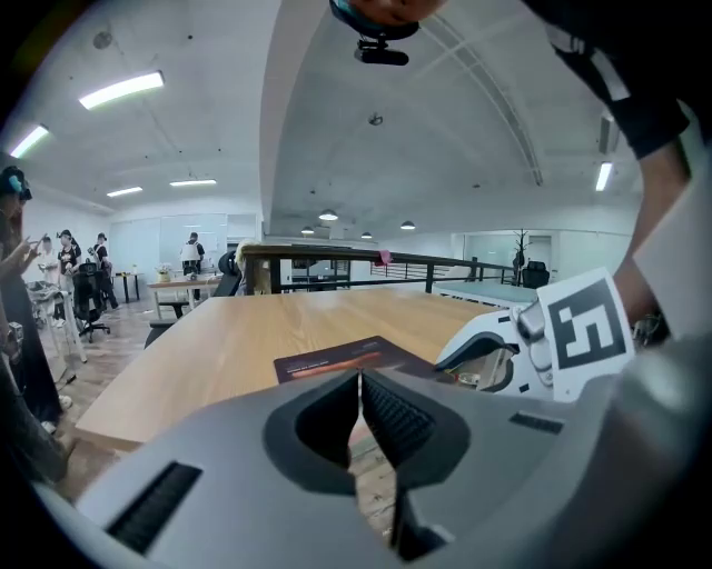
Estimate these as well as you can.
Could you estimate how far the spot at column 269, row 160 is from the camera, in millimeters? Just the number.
1588
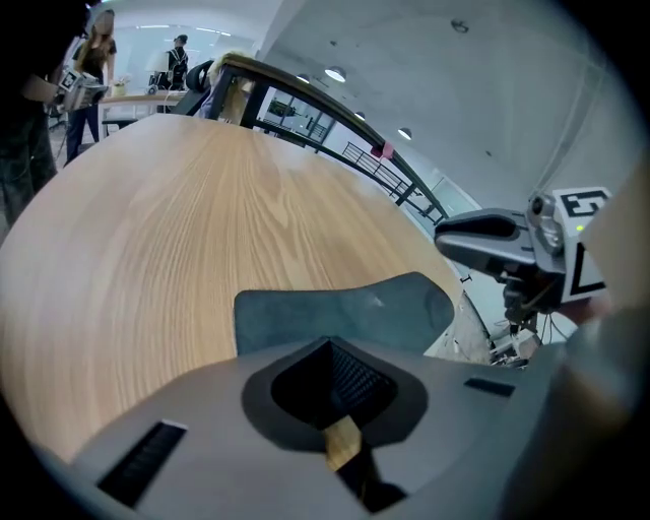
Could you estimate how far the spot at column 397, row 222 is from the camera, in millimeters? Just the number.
524
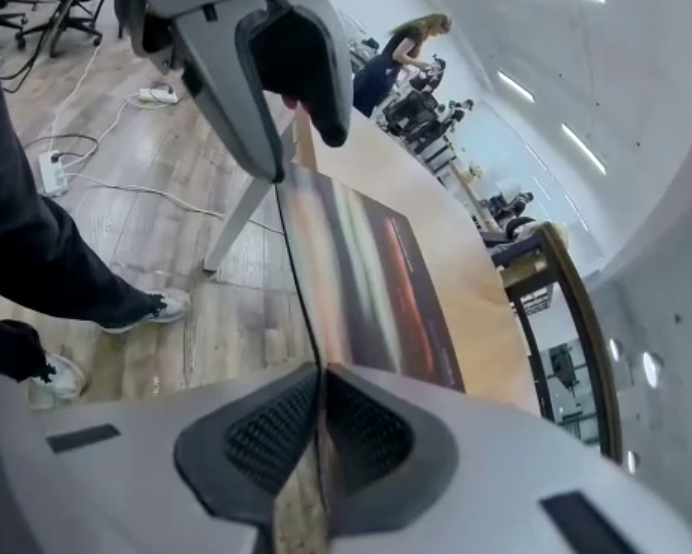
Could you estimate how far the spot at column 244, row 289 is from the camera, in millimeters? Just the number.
928
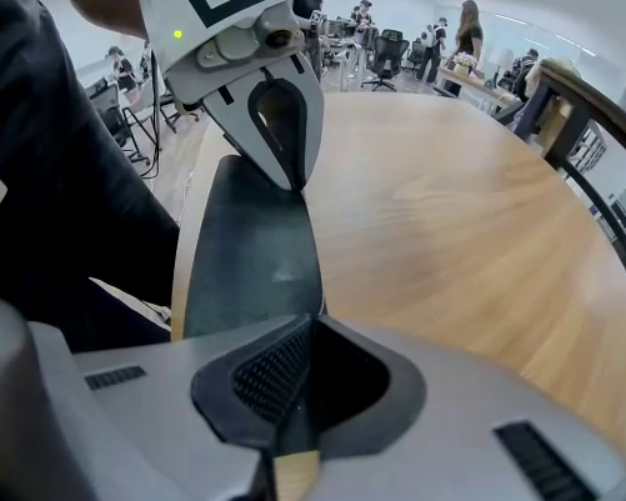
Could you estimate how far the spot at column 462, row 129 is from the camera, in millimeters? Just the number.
283
